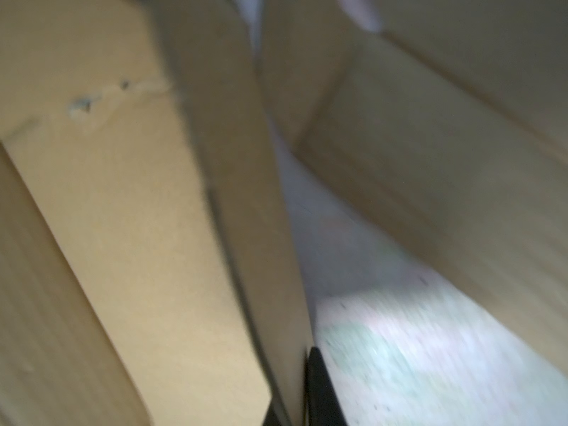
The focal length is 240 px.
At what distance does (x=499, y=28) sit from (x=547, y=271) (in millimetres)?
74

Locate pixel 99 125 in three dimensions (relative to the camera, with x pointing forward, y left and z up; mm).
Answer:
(119, 84, 38)

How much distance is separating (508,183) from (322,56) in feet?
0.255

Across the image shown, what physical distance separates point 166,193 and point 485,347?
0.149m

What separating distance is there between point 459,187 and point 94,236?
17.6cm

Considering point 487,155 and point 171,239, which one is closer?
point 487,155

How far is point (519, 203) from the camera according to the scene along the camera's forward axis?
0.074 meters

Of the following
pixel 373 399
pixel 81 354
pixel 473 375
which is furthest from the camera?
pixel 81 354

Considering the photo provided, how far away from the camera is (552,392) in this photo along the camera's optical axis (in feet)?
0.259

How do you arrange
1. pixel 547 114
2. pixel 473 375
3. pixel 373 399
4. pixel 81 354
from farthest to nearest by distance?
pixel 81 354 > pixel 373 399 > pixel 473 375 > pixel 547 114

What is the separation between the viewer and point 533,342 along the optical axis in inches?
3.07

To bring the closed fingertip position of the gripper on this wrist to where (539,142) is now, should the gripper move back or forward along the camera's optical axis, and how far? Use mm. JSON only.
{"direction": "back", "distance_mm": 23}

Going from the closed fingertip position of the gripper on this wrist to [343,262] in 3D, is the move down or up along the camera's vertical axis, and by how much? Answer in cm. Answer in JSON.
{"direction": "up", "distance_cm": 3.3}

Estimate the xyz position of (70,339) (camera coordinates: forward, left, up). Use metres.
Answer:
(0.144, 0.122, -0.068)

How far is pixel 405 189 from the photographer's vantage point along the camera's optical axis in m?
0.089

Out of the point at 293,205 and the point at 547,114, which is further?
the point at 293,205

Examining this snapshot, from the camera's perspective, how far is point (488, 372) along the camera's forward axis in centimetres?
8.7

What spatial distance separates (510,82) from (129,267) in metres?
0.180

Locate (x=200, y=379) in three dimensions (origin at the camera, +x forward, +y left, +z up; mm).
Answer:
(144, 50, -94)

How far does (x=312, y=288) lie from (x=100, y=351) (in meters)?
0.139

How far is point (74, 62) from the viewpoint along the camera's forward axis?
0.374 feet

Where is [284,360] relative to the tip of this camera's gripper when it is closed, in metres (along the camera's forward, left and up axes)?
(-0.013, 0.006, 0.008)

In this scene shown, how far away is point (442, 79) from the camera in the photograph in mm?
78

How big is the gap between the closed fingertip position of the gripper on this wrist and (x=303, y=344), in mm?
9

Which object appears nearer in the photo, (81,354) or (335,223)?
(335,223)

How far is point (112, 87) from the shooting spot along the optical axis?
0.113 m

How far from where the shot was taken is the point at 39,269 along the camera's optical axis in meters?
0.140
